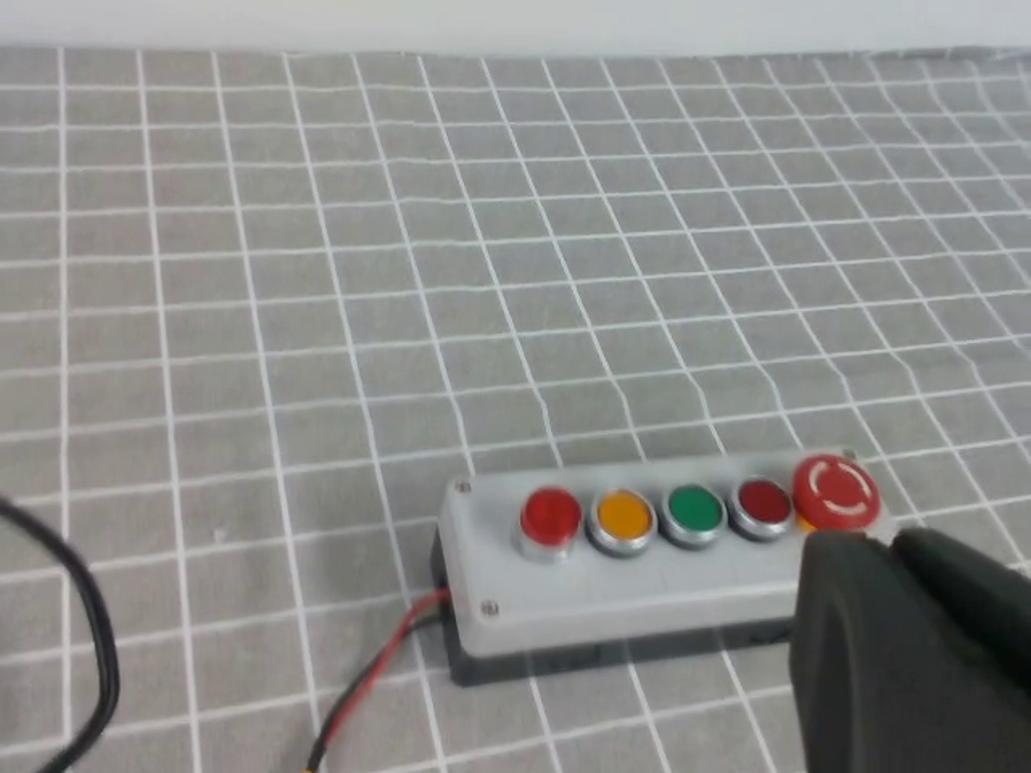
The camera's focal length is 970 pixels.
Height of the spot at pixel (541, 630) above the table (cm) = 5.5
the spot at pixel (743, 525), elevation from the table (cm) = 7.6
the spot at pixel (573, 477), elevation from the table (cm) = 6.8
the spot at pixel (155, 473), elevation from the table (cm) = 0.0
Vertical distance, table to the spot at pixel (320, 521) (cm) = 0.0
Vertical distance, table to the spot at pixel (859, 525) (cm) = 8.1
